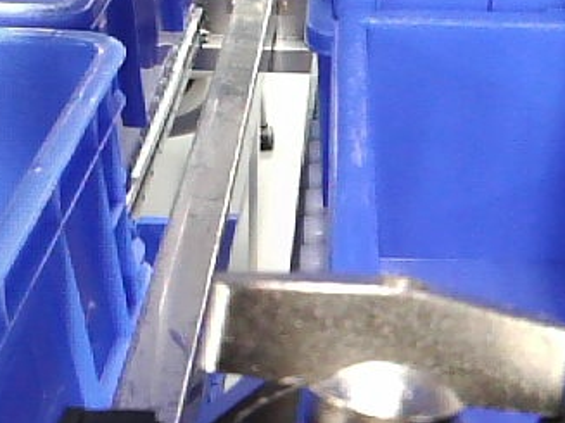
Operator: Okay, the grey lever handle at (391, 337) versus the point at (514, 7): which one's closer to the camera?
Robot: grey lever handle at (391, 337)
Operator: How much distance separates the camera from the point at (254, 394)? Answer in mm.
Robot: 121
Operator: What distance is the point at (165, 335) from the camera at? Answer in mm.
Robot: 510
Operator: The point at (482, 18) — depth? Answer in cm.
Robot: 45.1
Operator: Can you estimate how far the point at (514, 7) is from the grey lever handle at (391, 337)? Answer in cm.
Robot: 37.9
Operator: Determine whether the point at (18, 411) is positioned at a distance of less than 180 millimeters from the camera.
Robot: no
